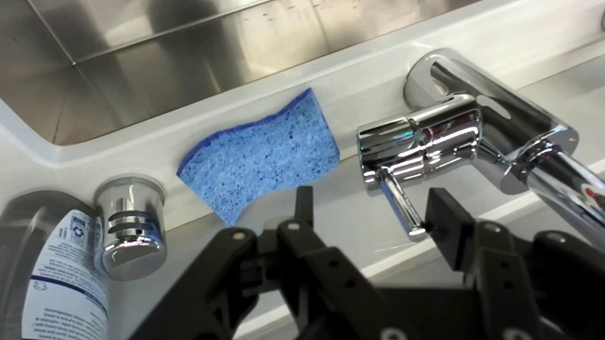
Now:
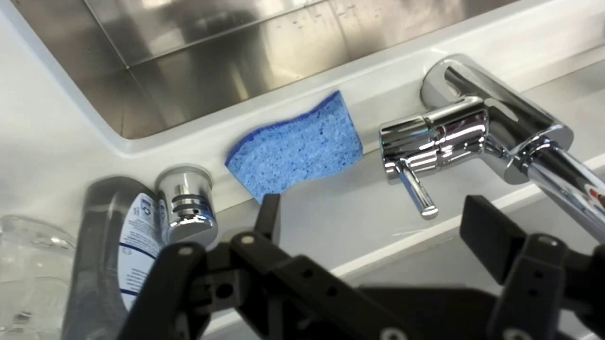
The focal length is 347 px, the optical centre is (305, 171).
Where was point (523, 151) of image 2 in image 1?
[523, 157]
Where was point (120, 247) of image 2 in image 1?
[31, 282]
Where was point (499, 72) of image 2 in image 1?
[490, 68]
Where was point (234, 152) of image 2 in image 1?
[187, 160]
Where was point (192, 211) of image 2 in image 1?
[134, 232]
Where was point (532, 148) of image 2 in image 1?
[532, 154]
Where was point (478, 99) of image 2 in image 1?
[469, 97]
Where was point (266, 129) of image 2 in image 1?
[226, 132]
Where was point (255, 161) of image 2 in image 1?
[213, 170]
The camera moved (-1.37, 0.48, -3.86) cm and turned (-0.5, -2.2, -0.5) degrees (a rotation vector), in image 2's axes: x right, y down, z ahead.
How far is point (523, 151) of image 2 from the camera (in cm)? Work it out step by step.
Match in image 1: (523, 157)
Lens distortion: small
With the camera's turn undone = (523, 157) rotated by (0.5, 2.2, 0.5) degrees = (542, 156)
Disparity in x = 542 - 523 = 19 px
Pixels from centre = 542 - 305 = 237 px
Depth = (focal length × move right - pixels from centre × move ahead) / disparity = (347 × (-1.37) - 237 × (-3.86)) / 19 = (-475.39 - (-914.82)) / 19 = 439.43 / 19 = 23.1 cm
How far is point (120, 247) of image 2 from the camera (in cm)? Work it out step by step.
Match in image 1: (31, 282)
Lens distortion: small
With the camera's turn undone = (31, 282) rotated by (0.5, 2.2, 0.5) degrees = (52, 273)
Disparity in x = 52 - 120 = -68 px
Pixels from centre = 52 - 305 = -253 px
Depth = (focal length × move right - pixels from centre × move ahead) / disparity = (347 × (-1.37) - (-253) × (-3.86)) / (-68) = (-475.39 - 976.58) / (-68) = -1451.97 / (-68) = 21.4 cm
